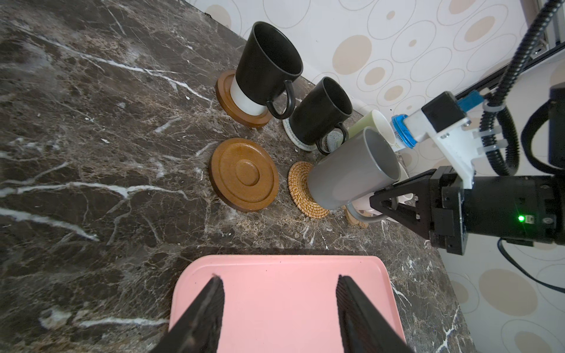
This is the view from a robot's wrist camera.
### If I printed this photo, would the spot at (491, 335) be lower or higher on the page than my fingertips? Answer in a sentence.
In the photo, the spot at (491, 335) appears lower than the fingertips.

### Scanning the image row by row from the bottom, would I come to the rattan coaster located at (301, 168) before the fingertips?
No.

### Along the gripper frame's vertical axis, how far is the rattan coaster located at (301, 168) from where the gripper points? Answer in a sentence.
The TCP, moving up or down in gripper coordinates to center on the rattan coaster located at (301, 168), needs to go 6.8 cm down.

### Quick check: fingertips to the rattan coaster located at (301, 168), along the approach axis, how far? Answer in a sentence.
The remaining forward travel before the fingers are even with the rattan coaster located at (301, 168) is 28.2 cm.

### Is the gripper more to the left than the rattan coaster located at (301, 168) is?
yes

